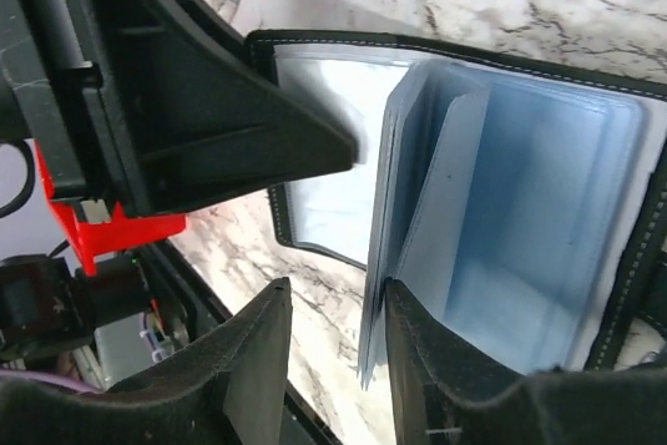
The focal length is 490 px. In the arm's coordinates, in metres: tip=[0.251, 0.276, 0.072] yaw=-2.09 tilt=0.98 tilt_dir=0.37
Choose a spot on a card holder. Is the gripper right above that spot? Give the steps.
Card holder: at (631, 135)
Going straight down, the gripper lands at: (460, 242)
Error right in the image: about 0.060 m
Error up in the image: about 0.047 m
Image right, in the arm's axes = (cos(yaw), sin(yaw)) = (cos(-2.09), sin(-2.09)) = (-0.496, -0.868)
Image up, in the arm's axes = (-sin(yaw), cos(yaw)) = (0.868, -0.496)
Move = error right * image right + error up * image up = 0.060 * (-0.496, -0.868) + 0.047 * (0.868, -0.496) = (0.011, -0.075) m
New position = tip + move = (0.251, 0.276) + (0.011, -0.075) = (0.262, 0.201) m
Length of the move = sqrt(0.011^2 + (-0.075)^2) = 0.076 m
Lined up (within 0.02 m)? 0.076 >= 0.02, so no
